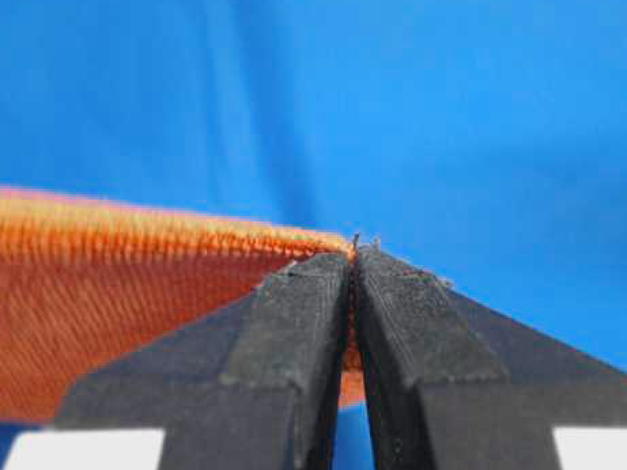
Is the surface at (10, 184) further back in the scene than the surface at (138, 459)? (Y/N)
Y.

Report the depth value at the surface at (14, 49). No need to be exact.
Roughly 0.36 m.

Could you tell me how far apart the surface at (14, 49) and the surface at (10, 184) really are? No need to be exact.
Roughly 0.06 m.

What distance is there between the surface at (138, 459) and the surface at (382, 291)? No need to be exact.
Roughly 0.06 m.

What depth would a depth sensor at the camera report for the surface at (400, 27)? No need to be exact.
Roughly 0.37 m.

